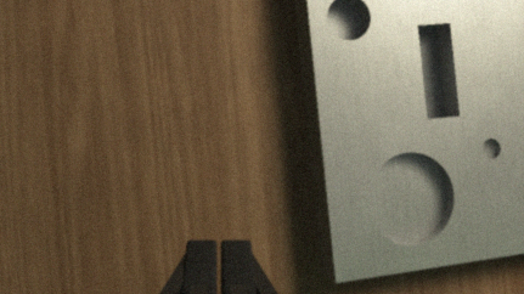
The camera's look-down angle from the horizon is 77°.
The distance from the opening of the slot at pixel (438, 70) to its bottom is 1.3 centimeters.
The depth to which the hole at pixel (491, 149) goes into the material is 0.4 centimeters.
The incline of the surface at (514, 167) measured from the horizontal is 0°.
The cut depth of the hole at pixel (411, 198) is 0.7 centimeters.
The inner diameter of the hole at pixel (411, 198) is 5.2 centimeters.
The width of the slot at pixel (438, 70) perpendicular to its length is 2.0 centimeters.
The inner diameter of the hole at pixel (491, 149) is 1.2 centimeters.
